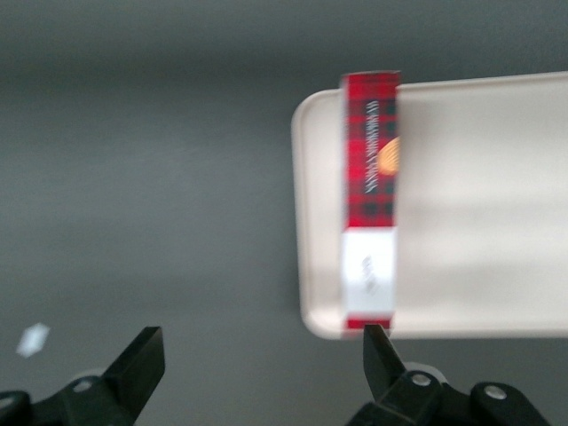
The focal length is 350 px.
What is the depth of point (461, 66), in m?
0.345
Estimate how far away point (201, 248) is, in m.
0.400
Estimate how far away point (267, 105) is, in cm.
37.0
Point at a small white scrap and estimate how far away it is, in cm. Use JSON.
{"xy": [34, 336], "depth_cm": 43.9}
